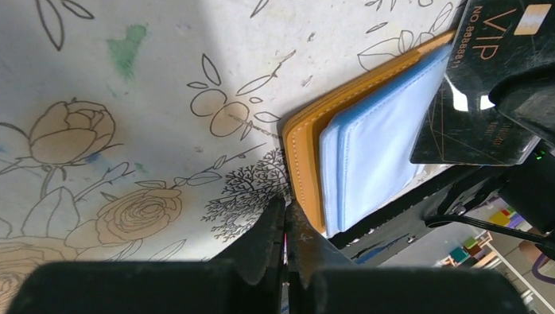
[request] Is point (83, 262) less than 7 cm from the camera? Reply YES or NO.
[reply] YES.
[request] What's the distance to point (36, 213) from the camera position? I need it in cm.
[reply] About 8.7 cm.
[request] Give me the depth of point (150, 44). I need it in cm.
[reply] Looks like 7.2 cm.
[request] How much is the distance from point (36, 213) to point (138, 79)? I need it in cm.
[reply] About 4.5 cm, straight-line.
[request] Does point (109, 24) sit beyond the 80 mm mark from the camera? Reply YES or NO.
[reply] NO.
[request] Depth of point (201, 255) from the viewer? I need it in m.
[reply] It's about 0.149 m away.
